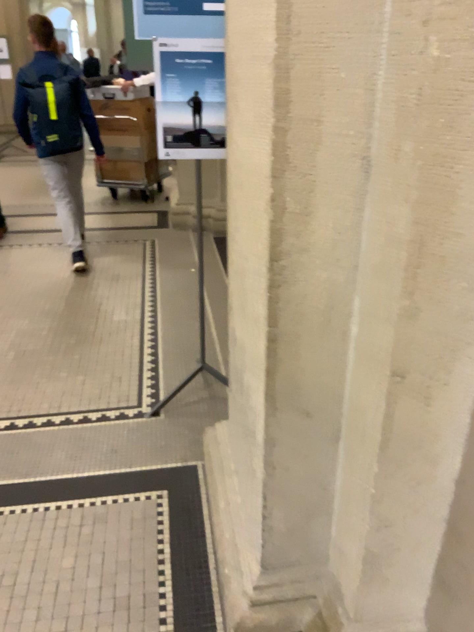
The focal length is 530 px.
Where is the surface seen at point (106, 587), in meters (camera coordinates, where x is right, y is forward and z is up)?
(-0.40, 1.62, -0.83)

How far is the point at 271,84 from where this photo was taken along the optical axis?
2.93ft

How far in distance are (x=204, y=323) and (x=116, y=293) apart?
4.88 ft

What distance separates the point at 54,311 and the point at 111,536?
1938 mm

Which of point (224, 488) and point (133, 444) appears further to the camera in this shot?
point (133, 444)

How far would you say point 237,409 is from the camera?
168cm

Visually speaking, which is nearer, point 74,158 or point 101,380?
point 101,380

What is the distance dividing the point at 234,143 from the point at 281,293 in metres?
0.45

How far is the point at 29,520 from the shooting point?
72.8 inches

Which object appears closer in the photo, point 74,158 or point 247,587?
point 247,587

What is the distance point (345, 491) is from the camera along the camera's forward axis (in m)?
1.19

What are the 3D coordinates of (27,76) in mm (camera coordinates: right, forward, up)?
(-1461, 3672, 1647)

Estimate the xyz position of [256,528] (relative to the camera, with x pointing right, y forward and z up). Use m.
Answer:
(0.05, 1.31, -0.53)

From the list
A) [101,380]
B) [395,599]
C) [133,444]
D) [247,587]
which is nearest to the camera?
[395,599]

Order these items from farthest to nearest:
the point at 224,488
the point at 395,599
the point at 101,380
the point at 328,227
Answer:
1. the point at 101,380
2. the point at 224,488
3. the point at 395,599
4. the point at 328,227

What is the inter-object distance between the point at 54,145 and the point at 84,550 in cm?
286

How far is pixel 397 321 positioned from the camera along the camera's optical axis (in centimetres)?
89

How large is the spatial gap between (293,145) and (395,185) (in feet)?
0.61

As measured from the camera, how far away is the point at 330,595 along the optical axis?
51.9 inches

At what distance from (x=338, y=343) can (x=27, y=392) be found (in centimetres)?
195

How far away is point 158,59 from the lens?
1.93 metres

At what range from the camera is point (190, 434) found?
2291 mm

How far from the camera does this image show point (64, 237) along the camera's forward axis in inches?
163
